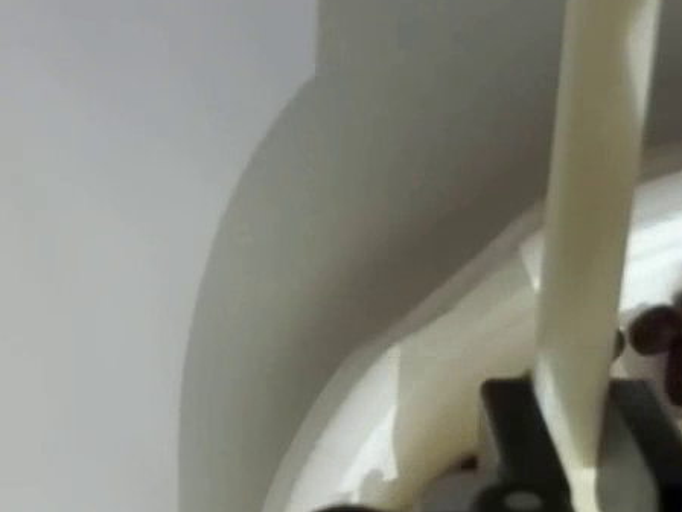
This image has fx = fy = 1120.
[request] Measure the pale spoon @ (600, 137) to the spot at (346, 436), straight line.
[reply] 3.3 inches
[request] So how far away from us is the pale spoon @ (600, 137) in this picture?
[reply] 5.9 inches
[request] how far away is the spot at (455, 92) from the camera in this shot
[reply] 8.8 inches
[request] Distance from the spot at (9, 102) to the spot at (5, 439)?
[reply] 2.9 inches
